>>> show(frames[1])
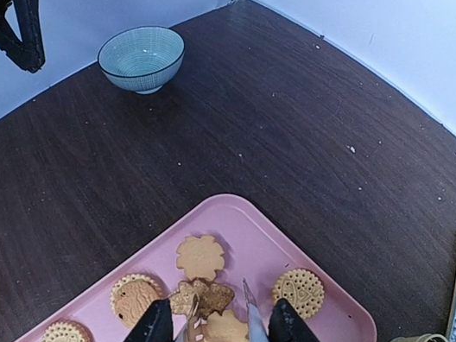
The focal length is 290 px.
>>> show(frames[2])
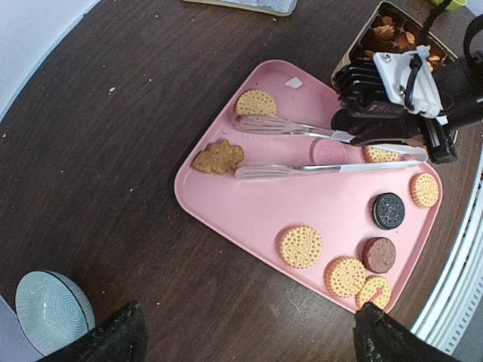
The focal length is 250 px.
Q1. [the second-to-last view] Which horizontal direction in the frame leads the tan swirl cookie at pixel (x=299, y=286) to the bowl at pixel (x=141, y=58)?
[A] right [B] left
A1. [B]

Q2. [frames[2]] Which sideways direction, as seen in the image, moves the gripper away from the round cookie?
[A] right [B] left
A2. [B]

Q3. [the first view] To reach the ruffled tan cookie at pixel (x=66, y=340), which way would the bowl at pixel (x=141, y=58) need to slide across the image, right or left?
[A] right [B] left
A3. [B]

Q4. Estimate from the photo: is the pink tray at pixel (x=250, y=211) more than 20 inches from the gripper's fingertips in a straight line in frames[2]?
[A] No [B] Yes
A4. [A]

